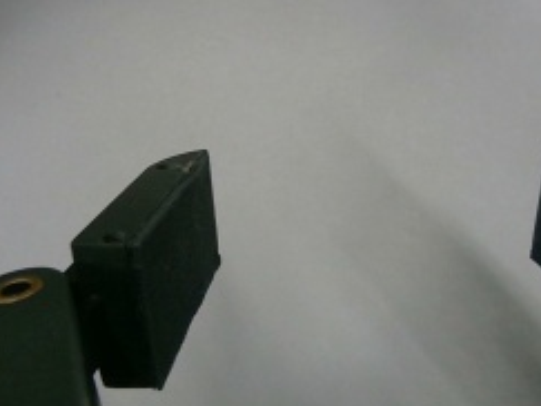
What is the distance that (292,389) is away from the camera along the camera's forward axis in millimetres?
133

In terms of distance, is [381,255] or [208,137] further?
[208,137]

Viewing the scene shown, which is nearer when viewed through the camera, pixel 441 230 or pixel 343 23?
pixel 441 230

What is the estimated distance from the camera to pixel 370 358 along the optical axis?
0.128m

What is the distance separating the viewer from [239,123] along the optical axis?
18.3 centimetres

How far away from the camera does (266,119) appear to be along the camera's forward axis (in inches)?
7.08

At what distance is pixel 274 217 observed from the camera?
16.0cm

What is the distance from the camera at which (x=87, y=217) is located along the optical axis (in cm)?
19.0

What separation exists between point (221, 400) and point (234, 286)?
0.033 m

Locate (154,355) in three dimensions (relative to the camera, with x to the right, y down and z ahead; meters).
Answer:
(-0.018, 0.024, 0.079)

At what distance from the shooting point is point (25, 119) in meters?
0.231

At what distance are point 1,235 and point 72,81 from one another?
75mm

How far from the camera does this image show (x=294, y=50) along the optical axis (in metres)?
0.190

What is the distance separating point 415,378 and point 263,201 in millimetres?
73

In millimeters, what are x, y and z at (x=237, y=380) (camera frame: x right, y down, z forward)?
(-9, 50, 140)

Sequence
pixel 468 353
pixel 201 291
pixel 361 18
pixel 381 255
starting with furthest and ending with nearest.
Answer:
pixel 361 18 > pixel 381 255 > pixel 468 353 > pixel 201 291

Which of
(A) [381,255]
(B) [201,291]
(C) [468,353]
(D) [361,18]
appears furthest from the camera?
(D) [361,18]

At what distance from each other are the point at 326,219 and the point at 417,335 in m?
0.045

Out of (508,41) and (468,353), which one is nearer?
(468,353)

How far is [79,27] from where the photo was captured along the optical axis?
0.818 ft

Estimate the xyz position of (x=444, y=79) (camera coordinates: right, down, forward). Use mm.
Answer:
(60, -43, 159)

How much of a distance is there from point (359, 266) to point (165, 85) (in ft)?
0.384
